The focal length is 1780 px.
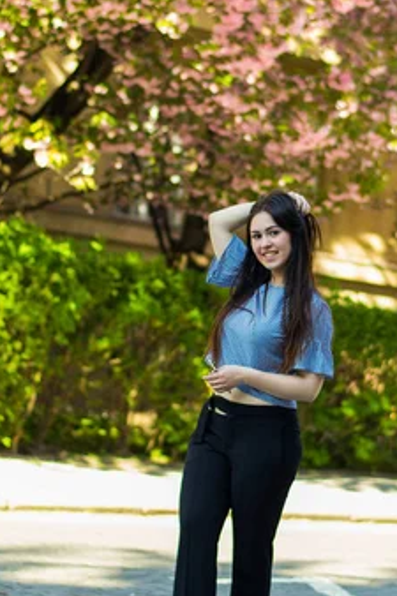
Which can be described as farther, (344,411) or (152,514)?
(344,411)

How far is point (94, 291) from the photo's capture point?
17167 mm

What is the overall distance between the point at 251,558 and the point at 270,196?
1325mm

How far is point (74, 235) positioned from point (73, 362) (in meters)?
7.69

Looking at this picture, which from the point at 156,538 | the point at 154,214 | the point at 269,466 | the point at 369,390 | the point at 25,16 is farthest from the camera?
the point at 154,214

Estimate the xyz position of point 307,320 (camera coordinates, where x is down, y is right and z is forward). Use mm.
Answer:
(80, 394, 6415)

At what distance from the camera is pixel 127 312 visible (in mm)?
17275

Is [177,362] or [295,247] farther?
[177,362]

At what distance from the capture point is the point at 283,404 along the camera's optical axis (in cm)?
644

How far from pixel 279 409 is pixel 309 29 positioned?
11.7m

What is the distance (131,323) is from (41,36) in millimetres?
2983

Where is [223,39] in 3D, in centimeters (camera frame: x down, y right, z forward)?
(-251, 24, 1720)

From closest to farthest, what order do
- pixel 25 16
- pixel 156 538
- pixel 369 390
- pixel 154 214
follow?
pixel 156 538, pixel 25 16, pixel 369 390, pixel 154 214

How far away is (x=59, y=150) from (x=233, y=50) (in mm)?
2195

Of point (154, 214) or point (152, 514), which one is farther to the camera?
point (154, 214)

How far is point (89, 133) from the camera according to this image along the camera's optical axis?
1927cm

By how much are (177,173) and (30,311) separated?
17.0 feet

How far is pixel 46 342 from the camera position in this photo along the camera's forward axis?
16.7 m

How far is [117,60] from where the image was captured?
1848 centimetres

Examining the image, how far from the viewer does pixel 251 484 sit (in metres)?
6.42

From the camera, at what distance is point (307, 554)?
12.1m

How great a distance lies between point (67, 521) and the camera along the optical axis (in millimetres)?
13055

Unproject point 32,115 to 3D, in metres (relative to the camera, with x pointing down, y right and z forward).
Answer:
(-1.93, -1.75, 18.81)
